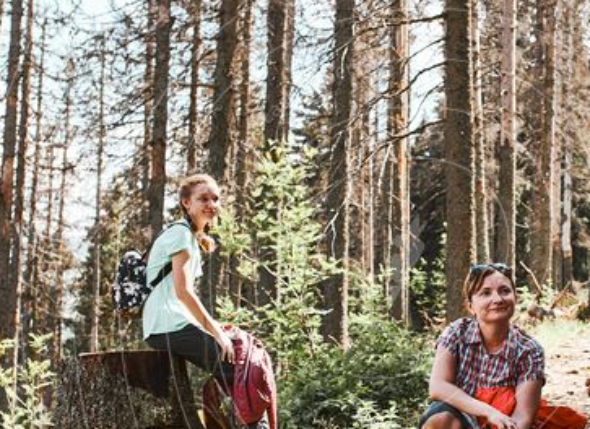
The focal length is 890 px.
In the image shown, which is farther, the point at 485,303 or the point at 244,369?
the point at 244,369

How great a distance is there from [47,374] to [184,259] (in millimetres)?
4685

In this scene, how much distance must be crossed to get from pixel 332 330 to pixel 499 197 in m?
3.41

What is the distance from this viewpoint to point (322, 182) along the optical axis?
6.41 meters

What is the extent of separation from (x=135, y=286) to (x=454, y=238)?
218 cm

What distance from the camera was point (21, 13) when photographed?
26.5ft

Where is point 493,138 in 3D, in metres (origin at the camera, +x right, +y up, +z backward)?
(2.91, 1.11, -12.99)

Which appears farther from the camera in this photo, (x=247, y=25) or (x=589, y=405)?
(x=247, y=25)

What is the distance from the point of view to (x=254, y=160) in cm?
1307

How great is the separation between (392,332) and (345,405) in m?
1.34

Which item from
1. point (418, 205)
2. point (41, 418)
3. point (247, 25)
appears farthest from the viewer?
point (418, 205)

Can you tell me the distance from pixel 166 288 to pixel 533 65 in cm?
515

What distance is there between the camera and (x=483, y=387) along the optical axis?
10.4 ft

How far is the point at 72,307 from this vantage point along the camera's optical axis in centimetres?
1862

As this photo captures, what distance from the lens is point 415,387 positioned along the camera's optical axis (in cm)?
607

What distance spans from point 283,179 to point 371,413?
222cm

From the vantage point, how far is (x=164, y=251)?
4.26 meters

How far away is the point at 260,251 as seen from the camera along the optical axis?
7842 mm

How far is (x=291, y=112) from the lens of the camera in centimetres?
901

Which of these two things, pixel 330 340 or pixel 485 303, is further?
pixel 330 340

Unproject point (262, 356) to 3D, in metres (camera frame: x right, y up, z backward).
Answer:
(-0.16, -0.71, -4.41)

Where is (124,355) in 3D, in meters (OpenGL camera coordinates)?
(-0.82, -0.68, -4.38)

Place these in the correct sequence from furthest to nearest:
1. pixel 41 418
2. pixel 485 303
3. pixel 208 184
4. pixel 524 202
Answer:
pixel 524 202 > pixel 41 418 > pixel 208 184 > pixel 485 303
